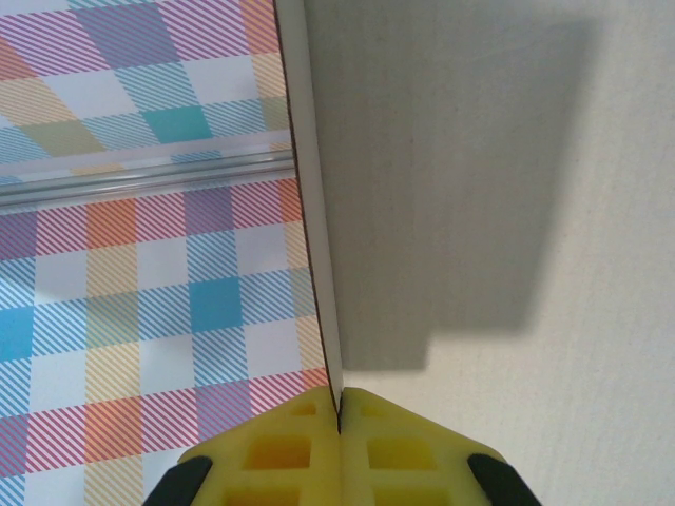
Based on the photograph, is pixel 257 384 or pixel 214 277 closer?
pixel 257 384

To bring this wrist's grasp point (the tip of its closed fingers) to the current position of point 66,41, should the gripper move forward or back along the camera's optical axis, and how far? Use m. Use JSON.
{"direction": "forward", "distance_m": 0.380}

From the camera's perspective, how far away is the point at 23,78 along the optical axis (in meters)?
0.512

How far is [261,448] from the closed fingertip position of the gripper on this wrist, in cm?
2.6

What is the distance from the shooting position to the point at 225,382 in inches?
26.51

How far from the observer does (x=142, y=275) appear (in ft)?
2.361

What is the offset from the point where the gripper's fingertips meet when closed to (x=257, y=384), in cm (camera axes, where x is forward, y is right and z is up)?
(58.1, -12.3, -17.6)

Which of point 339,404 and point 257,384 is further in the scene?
point 257,384

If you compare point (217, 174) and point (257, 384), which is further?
point (217, 174)

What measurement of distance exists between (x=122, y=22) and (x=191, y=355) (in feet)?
1.583

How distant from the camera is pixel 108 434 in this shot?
2.113 ft

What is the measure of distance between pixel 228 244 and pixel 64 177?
316 mm

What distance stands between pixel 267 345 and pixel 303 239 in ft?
0.641

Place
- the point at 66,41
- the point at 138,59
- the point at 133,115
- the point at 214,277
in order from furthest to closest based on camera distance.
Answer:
the point at 214,277
the point at 133,115
the point at 138,59
the point at 66,41

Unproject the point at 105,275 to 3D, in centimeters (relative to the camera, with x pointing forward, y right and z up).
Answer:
(71.8, -39.5, -3.7)

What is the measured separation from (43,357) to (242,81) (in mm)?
549

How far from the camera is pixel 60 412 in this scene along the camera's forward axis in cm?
65.1

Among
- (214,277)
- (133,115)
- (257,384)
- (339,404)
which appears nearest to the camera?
(339,404)

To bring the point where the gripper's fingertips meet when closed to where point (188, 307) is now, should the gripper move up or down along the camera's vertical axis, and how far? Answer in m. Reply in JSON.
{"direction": "down", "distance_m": 0.055}

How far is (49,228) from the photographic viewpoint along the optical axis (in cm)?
73.8

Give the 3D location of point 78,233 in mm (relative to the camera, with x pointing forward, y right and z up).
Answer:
(738, -456, 38)

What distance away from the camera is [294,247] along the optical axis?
2.438 ft

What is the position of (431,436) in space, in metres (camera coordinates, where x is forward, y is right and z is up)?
(0.070, 0.017, -0.031)

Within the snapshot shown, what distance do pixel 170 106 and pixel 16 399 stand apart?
0.524 meters

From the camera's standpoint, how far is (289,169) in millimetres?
771

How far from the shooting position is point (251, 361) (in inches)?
26.94

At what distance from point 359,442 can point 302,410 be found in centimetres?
1.5
